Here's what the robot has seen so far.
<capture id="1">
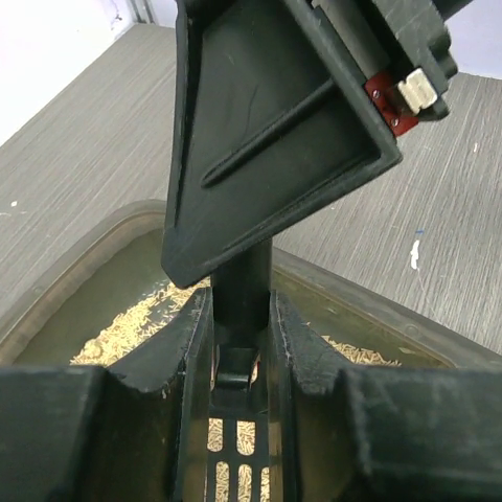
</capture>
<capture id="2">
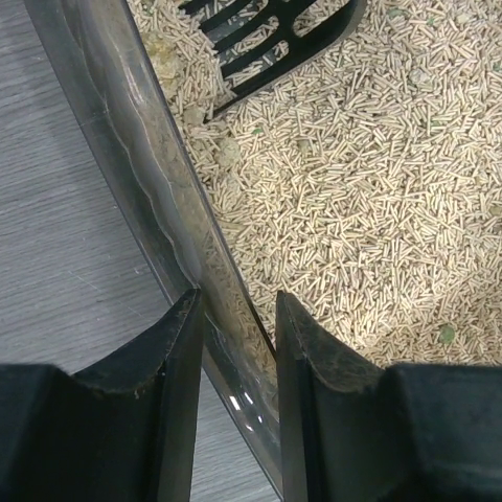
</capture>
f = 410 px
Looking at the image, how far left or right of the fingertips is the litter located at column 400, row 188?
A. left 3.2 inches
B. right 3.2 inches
B. right 3.2 inches
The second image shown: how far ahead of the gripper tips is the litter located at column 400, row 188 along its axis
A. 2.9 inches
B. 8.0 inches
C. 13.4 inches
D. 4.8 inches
A. 2.9 inches
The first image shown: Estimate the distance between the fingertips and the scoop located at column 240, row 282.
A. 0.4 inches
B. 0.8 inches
B. 0.8 inches
